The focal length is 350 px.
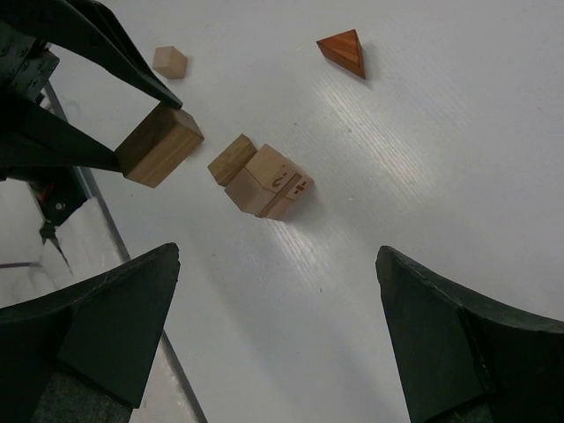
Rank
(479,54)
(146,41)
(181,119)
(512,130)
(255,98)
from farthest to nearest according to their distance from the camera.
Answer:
1. (146,41)
2. (255,98)
3. (479,54)
4. (512,130)
5. (181,119)

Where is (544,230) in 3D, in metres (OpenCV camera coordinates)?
(0.211, 0.017, 0.284)

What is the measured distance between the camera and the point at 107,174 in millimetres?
502

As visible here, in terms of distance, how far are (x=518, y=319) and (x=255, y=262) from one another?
0.33 m

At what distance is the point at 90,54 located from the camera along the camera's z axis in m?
0.19

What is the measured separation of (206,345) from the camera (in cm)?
39.6

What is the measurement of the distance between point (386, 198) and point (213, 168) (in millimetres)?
201

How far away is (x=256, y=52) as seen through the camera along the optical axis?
427 millimetres

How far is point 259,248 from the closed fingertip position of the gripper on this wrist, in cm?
24.0

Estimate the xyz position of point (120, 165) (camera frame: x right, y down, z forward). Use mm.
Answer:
(-123, -32, 252)

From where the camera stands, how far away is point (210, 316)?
39.9 cm

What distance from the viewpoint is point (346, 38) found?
348 mm

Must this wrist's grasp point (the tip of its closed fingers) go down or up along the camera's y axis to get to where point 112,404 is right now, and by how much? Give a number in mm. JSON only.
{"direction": "down", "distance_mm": 36}

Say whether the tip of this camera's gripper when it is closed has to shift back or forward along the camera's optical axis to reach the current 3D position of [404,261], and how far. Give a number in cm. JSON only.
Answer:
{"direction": "back", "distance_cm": 2.9}

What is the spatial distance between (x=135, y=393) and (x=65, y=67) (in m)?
0.65

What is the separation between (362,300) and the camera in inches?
13.15

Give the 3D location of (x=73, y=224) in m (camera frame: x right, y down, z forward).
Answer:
(-0.318, 0.022, 0.506)

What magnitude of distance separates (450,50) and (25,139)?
0.36 metres

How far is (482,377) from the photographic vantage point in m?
0.07

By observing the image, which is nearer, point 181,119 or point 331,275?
point 181,119

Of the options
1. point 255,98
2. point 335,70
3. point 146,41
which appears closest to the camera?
point 335,70

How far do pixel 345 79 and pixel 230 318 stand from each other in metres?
0.29

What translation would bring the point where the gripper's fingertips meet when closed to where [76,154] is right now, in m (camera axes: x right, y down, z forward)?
(-0.136, -0.055, 0.079)

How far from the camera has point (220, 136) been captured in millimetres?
430

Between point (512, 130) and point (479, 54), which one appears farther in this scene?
point (479, 54)

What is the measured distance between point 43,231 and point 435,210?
1.915 ft
